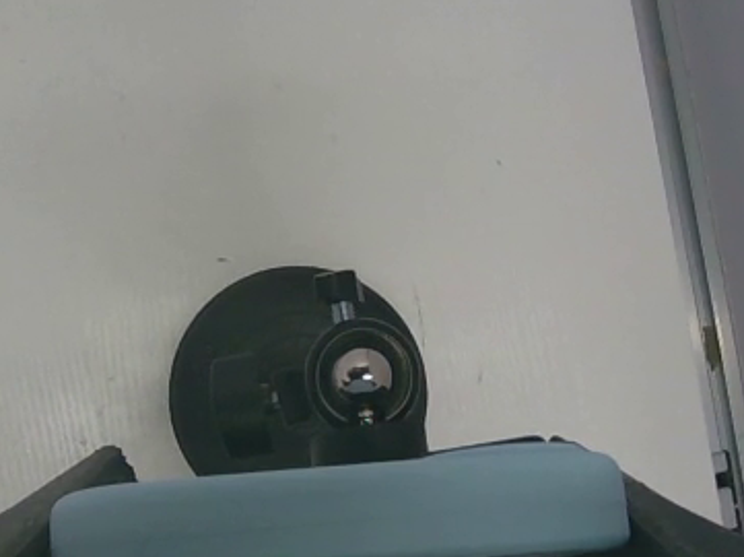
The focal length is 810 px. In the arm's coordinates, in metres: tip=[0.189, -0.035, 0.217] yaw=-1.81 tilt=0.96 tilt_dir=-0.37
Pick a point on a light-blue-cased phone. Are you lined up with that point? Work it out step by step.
Light-blue-cased phone: at (283, 533)
Spot straight below the gripper: (339, 456)
Gap right in the image: about -0.015 m
Gap up in the image: about -0.008 m
Image right, in the arm's axes = (cos(yaw), sin(yaw)) = (cos(-1.81), sin(-1.81)) = (-0.237, -0.972)
Image up, in the arm's axes = (-sin(yaw), cos(yaw)) = (0.972, -0.237)
Move = gap right * image right + gap up * image up = -0.015 * (-0.237, -0.972) + (-0.008) * (0.972, -0.237) = (-0.004, 0.016) m
New position = tip + move = (0.189, -0.035) + (-0.004, 0.016) = (0.185, -0.019) m
Distance to move = sqrt((-0.004)^2 + 0.016^2) = 0.016 m
Lined up (within 0.02 m)? 0.016 < 0.02, so yes
